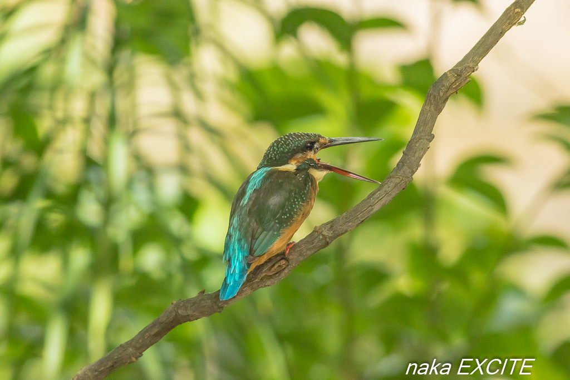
what is distance of the kingfisher to the camera
[cm] Reply in plain English.
41.8 centimeters or so.

